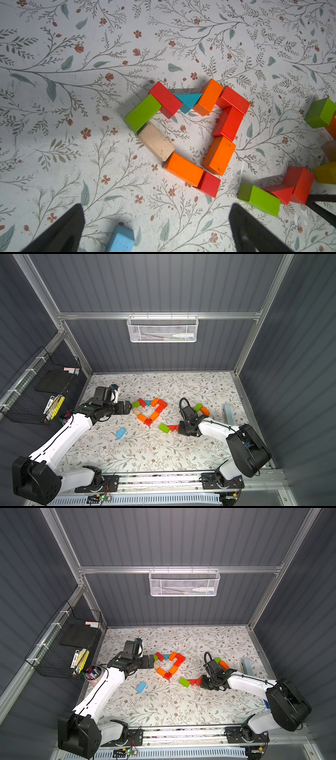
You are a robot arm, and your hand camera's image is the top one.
The along-axis distance from the fingertips to the red cube at pixel (210, 184) works out to 11.6 cm.
To reach the red cube at pixel (210, 184), the hand has to go right.
The teal wedge at pixel (187, 101) sits 27.1 cm from the camera.
The left-right offset of the teal wedge at pixel (187, 101) with respect to the end effector is 5.7 cm right.
